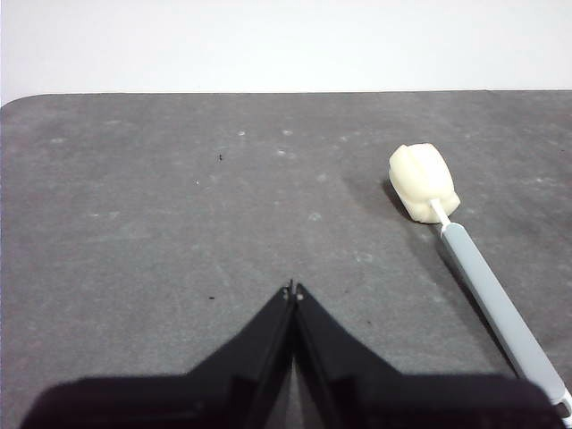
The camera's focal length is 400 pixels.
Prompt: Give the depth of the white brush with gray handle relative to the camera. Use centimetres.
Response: 37.1 cm

